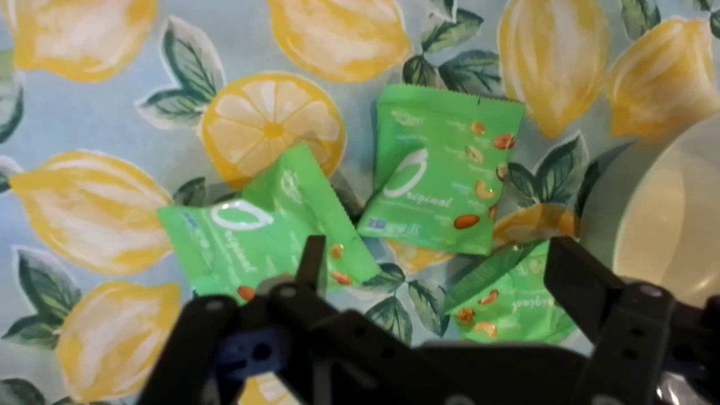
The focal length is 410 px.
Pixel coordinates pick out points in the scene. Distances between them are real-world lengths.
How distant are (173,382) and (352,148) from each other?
0.578ft

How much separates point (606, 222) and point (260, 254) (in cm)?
18.4

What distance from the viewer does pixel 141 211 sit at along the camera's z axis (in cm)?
23.9

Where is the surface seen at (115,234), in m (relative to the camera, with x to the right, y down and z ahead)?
(-0.143, 0.018, 0.240)

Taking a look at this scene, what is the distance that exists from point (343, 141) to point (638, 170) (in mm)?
153

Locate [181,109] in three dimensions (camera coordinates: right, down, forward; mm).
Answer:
(-100, -52, 231)

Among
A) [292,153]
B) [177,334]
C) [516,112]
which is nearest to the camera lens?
[177,334]

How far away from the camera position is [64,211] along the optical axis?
23.6 centimetres

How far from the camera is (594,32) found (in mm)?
241

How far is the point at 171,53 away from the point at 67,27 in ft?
0.17

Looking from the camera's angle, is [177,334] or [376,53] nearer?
[177,334]

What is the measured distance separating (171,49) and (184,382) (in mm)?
197

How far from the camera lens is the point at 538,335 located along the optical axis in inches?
9.11

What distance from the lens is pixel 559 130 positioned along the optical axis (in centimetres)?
25.0

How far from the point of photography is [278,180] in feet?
0.70

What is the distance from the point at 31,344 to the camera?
0.25m

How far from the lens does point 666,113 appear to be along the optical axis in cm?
25.4

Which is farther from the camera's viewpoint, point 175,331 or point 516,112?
point 516,112

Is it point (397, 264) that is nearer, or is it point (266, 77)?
point (266, 77)

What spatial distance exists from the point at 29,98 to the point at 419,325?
259 millimetres

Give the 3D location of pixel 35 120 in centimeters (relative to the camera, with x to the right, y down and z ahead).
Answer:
(-17.8, -4.5, 22.6)

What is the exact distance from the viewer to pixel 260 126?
0.24 metres

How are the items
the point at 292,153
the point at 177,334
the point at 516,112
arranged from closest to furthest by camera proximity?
the point at 177,334 → the point at 292,153 → the point at 516,112
